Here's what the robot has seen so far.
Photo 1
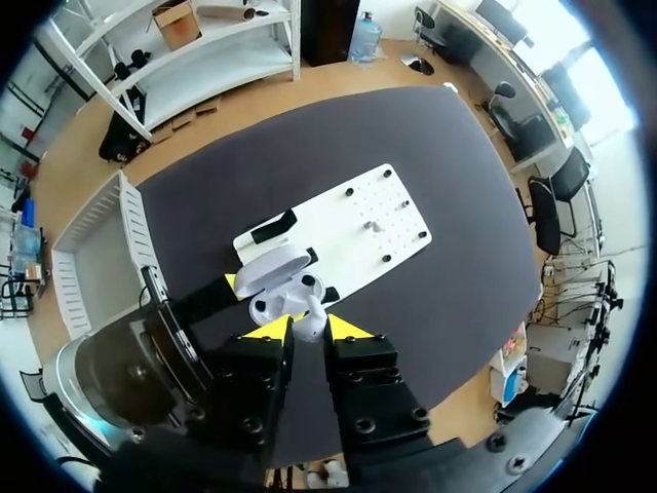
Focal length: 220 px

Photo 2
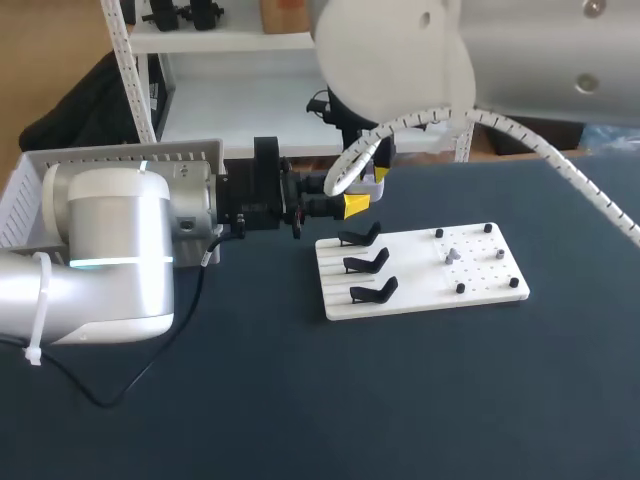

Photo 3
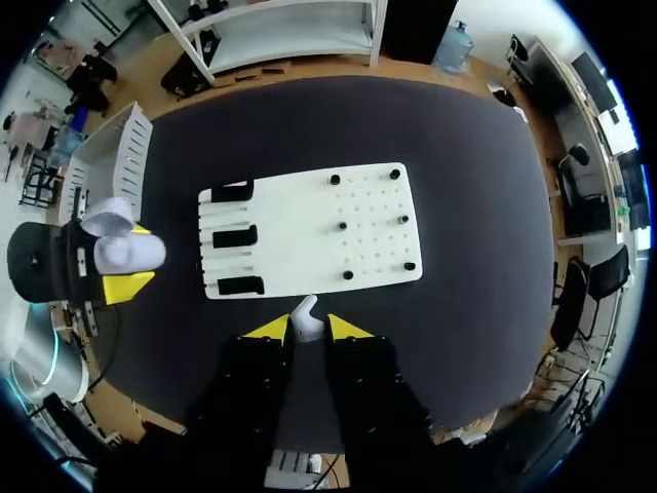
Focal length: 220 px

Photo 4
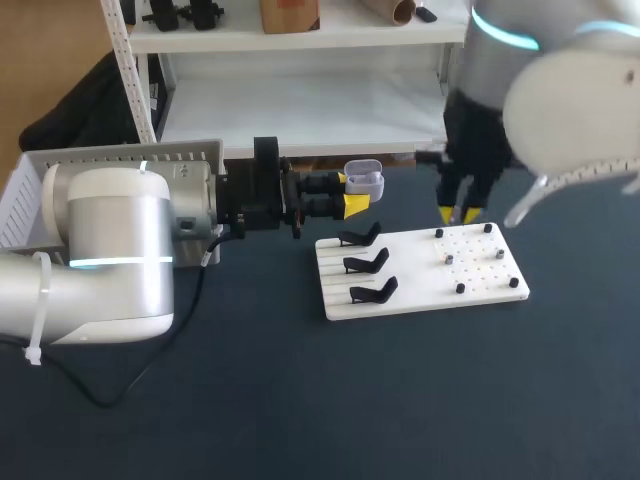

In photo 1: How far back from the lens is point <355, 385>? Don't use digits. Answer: Six centimetres.
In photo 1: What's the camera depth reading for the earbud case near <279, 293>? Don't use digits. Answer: Thirteen centimetres.
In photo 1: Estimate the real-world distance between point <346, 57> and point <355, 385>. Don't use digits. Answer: One hundred ninety-four centimetres.
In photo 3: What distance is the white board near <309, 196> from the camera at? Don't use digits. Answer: Twenty-seven centimetres.
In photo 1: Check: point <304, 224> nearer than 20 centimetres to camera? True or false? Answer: False.
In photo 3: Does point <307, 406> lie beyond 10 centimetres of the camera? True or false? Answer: True.
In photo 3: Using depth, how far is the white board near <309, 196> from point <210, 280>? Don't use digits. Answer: Eighteen centimetres.
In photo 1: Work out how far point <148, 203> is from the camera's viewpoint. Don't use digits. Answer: Thirty-two centimetres.
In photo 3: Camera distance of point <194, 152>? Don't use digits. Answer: Thirty centimetres.
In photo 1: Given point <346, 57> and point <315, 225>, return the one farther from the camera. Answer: Point <346, 57>.
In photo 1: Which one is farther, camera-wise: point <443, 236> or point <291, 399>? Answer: Point <443, 236>.
